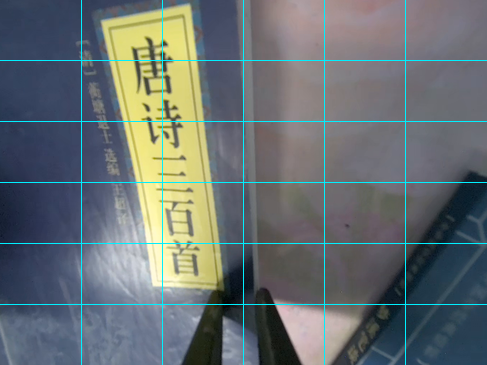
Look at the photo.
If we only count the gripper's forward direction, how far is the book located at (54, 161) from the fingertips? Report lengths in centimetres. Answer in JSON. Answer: {"result_cm": 1.6}
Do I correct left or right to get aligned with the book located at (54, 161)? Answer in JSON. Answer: {"result": "left"}
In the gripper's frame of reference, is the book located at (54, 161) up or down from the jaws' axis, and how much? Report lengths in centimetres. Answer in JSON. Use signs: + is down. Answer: {"down_cm": -4.7}
